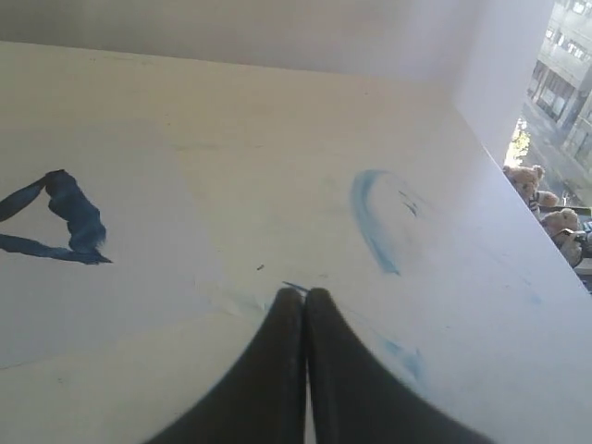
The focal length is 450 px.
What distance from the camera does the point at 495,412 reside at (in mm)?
285

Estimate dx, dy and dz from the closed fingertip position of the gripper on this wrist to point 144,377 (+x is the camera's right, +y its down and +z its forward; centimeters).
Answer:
(-9.1, 7.1, 15.3)

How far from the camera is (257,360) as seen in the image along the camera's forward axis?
0.085m

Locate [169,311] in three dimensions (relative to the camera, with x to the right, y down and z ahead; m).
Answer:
(-0.086, 0.075, 0.314)

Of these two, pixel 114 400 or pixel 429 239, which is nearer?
pixel 114 400

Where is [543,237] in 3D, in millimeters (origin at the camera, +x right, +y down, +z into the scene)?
(236, 34, 438)

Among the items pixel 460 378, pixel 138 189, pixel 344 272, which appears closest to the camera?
pixel 460 378

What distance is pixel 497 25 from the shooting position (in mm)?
738

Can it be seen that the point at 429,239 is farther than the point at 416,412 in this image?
Yes

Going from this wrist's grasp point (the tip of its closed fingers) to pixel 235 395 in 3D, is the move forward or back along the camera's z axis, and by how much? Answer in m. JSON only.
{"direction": "back", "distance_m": 0.046}

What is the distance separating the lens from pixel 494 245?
1.367 ft

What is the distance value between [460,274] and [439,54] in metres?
0.502

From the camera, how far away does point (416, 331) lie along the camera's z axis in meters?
0.326

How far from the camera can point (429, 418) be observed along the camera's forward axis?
0.065m

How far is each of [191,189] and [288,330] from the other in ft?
1.145

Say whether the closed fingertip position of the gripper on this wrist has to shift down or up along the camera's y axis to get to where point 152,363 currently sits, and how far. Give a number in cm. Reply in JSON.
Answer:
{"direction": "down", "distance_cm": 6.5}

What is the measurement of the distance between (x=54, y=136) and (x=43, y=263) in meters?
0.190

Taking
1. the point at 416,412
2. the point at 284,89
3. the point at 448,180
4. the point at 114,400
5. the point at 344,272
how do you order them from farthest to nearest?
the point at 284,89
the point at 448,180
the point at 344,272
the point at 114,400
the point at 416,412

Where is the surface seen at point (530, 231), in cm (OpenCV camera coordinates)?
(22.6, 2.9, 44.1)

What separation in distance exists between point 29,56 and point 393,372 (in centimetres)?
63.4

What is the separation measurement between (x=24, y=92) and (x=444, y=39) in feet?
2.024

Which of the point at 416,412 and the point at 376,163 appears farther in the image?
the point at 376,163

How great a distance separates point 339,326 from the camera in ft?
0.316

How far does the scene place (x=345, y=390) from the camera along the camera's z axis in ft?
0.241

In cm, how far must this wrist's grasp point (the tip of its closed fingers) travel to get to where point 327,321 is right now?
2.2

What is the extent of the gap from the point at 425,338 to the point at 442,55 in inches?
22.81

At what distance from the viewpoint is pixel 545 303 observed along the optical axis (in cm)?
36.6
